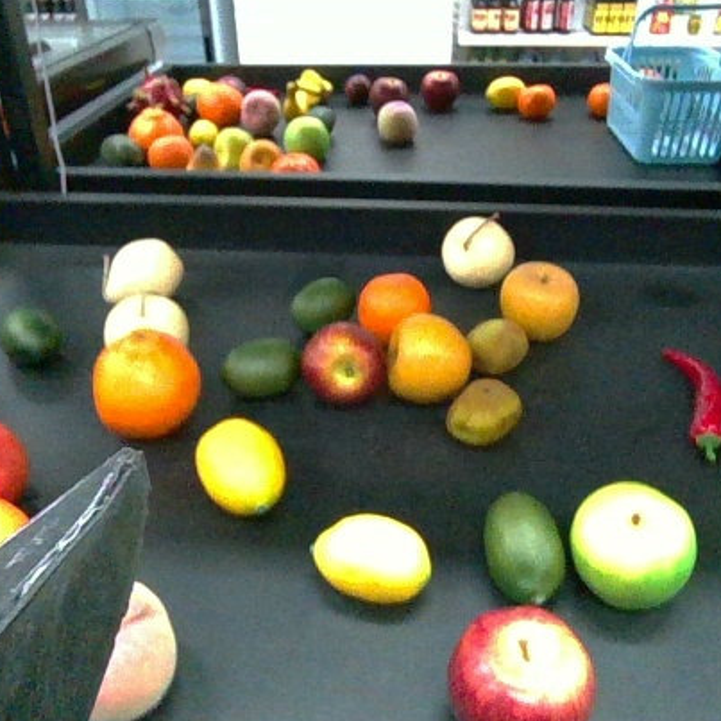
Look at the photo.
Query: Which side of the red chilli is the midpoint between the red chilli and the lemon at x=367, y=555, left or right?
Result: left
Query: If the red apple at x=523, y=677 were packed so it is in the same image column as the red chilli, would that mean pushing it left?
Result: no
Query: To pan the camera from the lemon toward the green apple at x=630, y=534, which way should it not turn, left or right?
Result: left
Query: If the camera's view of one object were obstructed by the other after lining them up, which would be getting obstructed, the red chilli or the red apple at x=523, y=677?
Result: the red chilli
